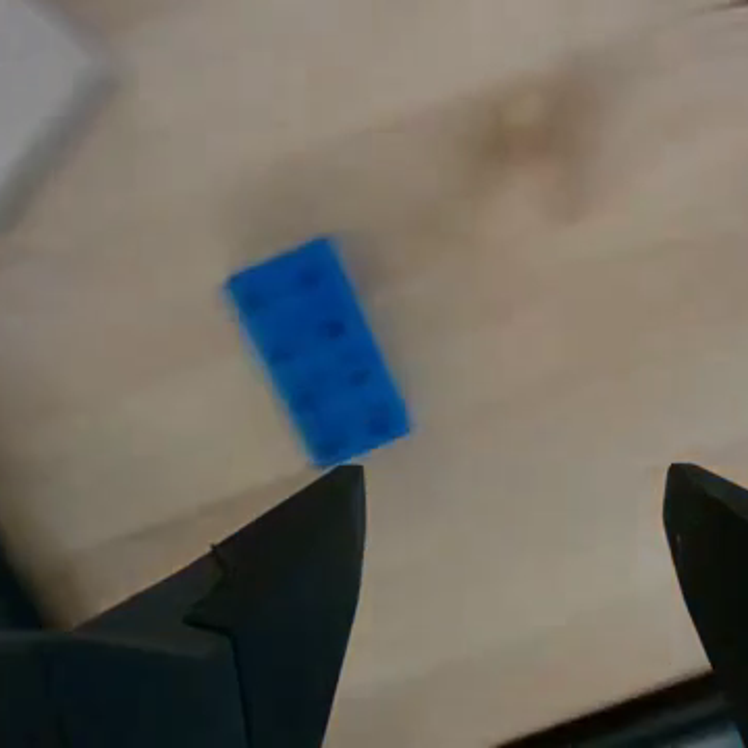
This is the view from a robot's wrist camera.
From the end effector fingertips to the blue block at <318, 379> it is 11.5 centimetres.
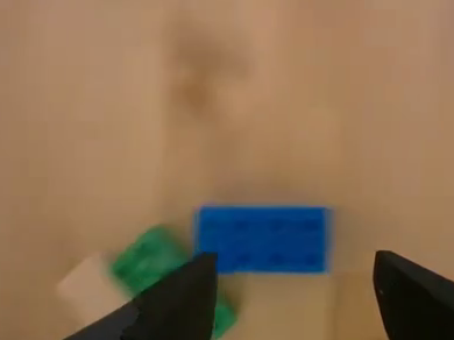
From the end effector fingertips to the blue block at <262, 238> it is 8.4 centimetres.
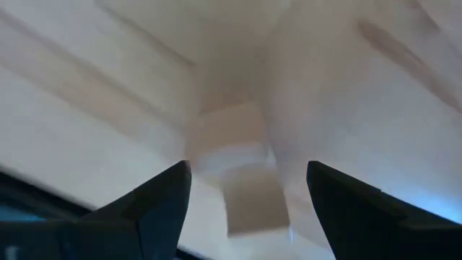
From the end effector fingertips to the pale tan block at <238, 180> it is 1.3 centimetres.
